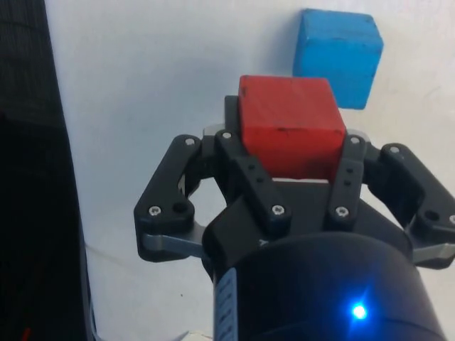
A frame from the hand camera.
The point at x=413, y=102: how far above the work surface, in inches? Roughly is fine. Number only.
0
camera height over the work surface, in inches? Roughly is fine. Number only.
13
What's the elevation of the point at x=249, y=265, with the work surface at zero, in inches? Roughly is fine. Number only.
10
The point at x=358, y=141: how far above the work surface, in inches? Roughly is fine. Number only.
6
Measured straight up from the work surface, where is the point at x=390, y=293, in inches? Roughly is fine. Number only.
10
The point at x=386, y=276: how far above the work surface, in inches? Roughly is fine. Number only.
10
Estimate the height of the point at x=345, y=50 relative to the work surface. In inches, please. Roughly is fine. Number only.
2
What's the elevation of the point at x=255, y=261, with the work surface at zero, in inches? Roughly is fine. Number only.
10
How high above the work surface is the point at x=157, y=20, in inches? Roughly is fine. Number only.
0
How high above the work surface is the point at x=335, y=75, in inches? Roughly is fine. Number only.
2
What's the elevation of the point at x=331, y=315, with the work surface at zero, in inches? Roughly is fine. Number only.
10
